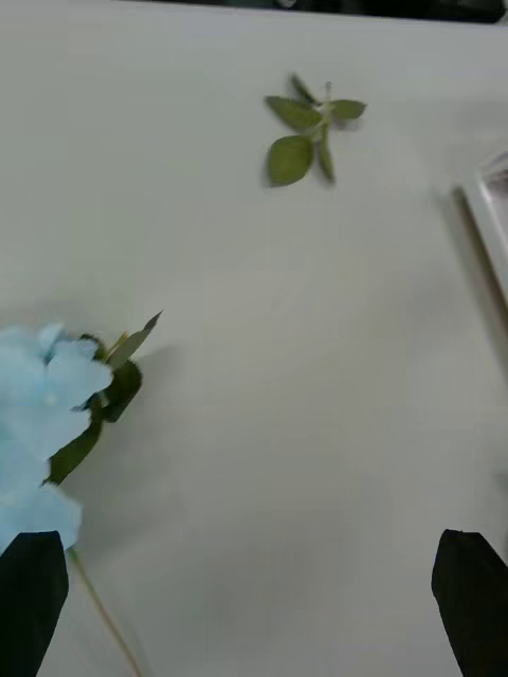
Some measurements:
Q1. depth of the spot at (233,574)
A1. 319 mm

Q2. Is the spot at (260,372) nearer the camera than the blue flower near (43,423), or is it the reverse?
A2. the blue flower near (43,423)

Q3. Estimate the true distance between the spot at (216,644) and the blue flower near (43,423).
A3. 228 mm

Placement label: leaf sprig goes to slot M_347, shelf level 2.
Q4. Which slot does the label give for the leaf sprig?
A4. The label gives slot M_347.

Q5. Check which of the spot at (182,146) and the spot at (334,12) is farther from the camera.
A5. the spot at (334,12)

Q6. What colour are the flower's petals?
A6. The petals are light blue.

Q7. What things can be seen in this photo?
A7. There is a flower with a stem and leaves, a separate sprig of leaves, part of a pale-edged object at the right, a dark object along the top edge, and two dark gripper fingers, all around a pale surface.

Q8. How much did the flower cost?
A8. I can't tell the flower's price from a photo.

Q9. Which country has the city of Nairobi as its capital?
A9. Nairobi is the capital of Kenya.

